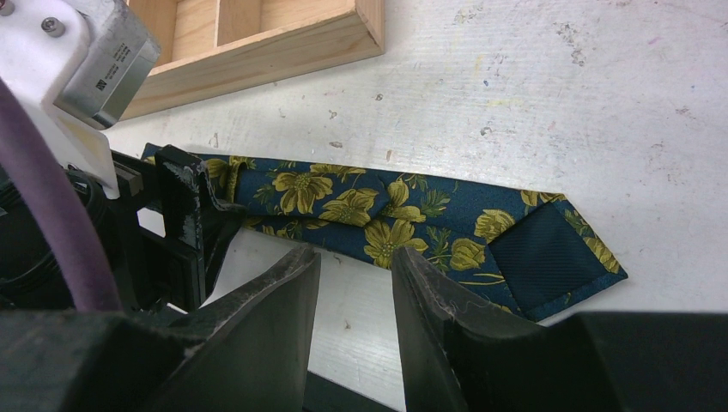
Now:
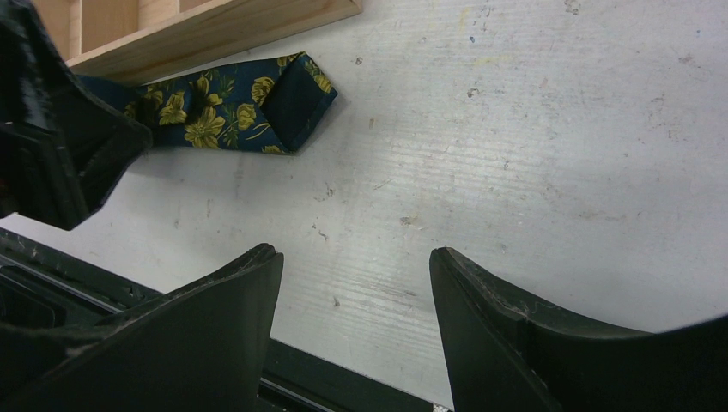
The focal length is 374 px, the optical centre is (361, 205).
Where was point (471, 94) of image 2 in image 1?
[484, 133]
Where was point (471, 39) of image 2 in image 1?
[485, 82]
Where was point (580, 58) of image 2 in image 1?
[586, 105]
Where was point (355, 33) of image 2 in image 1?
[377, 72]
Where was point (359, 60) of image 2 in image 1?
[379, 96]
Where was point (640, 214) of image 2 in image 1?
[641, 250]
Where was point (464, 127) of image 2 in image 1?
[476, 162]
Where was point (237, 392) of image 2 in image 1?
on the gripper
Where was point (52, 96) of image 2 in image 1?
moved
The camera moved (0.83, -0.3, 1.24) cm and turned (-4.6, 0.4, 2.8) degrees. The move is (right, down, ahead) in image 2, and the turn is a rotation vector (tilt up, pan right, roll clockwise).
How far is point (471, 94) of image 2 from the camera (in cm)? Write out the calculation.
Match in image 1: (484, 133)
Lens distortion: small
With the camera's turn undone = (484, 133) rotated by (4.6, -0.4, -2.8) degrees = (479, 95)
Disparity in x = 479 - 471 = 8 px, too small to triangulate
Estimated depth ~ 21.0 cm
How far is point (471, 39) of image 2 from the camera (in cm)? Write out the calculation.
Match in image 1: (485, 82)
Lens distortion: small
With the camera's turn undone = (485, 82) rotated by (4.6, -0.4, -2.8) degrees = (479, 42)
Disparity in x = 479 - 471 = 8 px, too small to triangulate
Estimated depth ~ 21.2 cm
